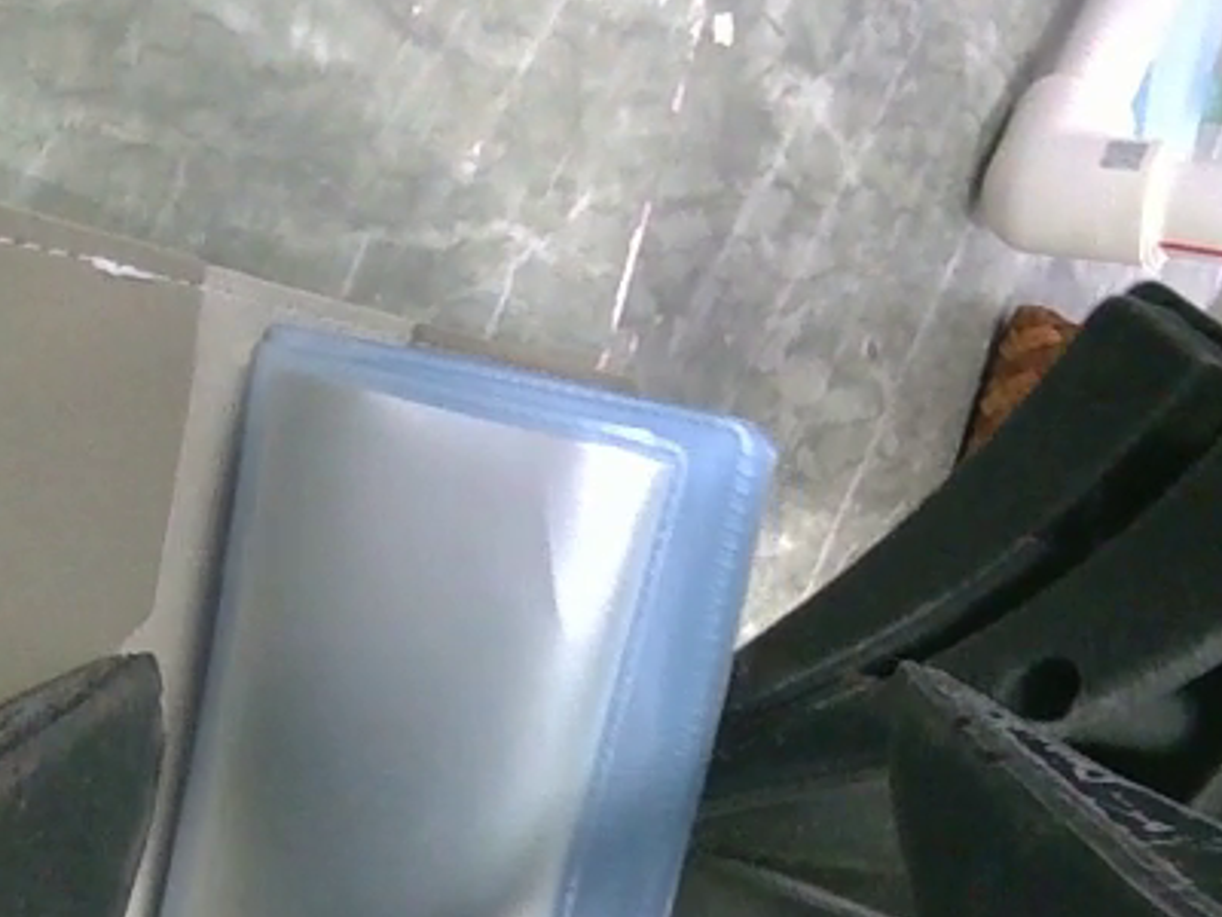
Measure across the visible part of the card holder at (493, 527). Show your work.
Actual size ≈ 6.1 cm
Opposite edges: (193, 751), (679, 855)
Size in the image = √((679 - 193)² + (855 - 751)²) = 497 px
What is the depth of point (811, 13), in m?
0.270
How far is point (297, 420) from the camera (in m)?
0.154
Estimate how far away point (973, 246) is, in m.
0.384
